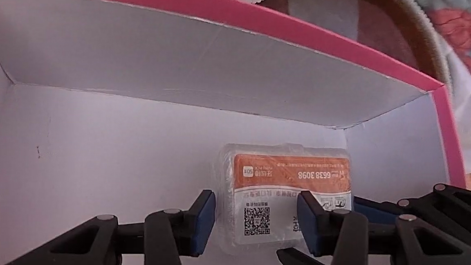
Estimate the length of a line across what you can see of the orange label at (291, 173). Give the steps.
Real size ≈ 1.7 cm
Edge pixels: (291, 187), (293, 156)
Size in pixels = √((293 - 291)² + (187 - 156)²) = 31 px
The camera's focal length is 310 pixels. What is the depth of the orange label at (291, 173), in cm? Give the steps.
Distance = focal length × real size / size in pixels = 310 × 1.7 / 31 = 17.0 cm
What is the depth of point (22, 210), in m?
0.14
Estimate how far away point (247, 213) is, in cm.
14.7
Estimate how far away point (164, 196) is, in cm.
18.4
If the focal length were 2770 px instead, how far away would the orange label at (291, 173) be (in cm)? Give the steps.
Distance = focal length × real size / size in pixels = 2770 × 1.7 / 31 = 151.9 cm
